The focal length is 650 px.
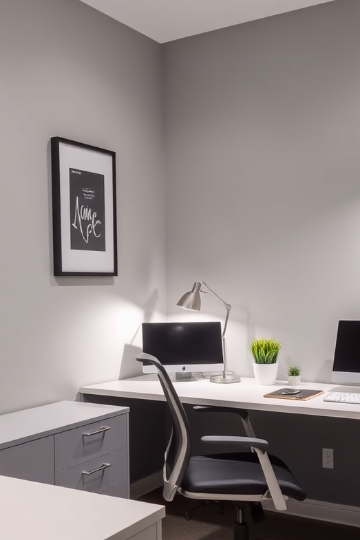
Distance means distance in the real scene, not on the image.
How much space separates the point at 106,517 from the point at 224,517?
255cm

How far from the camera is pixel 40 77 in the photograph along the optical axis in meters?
3.25

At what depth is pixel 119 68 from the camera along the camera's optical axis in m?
3.78

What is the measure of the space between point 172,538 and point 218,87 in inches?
101

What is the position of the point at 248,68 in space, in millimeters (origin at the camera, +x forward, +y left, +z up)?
(3816, -390, 1140)

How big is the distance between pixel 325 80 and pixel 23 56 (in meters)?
1.56

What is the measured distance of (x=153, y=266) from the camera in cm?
401

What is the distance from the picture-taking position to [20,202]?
3.09m

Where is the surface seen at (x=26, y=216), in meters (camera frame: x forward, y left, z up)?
(3.12, 0.73, 0.25)

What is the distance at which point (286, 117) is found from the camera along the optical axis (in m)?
3.68

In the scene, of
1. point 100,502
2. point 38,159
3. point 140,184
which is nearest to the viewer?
point 100,502

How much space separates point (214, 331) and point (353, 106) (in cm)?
141

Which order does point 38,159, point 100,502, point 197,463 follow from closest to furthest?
point 100,502, point 197,463, point 38,159

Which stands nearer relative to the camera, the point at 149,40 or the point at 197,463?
the point at 197,463

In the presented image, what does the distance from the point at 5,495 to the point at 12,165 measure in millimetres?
2027

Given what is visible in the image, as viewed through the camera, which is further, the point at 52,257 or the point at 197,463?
the point at 52,257

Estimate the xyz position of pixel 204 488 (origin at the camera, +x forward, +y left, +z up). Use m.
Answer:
(2.39, -0.09, -0.83)

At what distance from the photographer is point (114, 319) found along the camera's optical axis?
12.0 feet

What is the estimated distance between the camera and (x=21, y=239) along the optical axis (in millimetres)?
3087

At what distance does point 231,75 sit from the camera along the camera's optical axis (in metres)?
3.87

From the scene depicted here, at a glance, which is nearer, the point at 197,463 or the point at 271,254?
the point at 197,463

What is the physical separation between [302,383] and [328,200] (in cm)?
100

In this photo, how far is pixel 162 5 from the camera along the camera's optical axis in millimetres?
3532
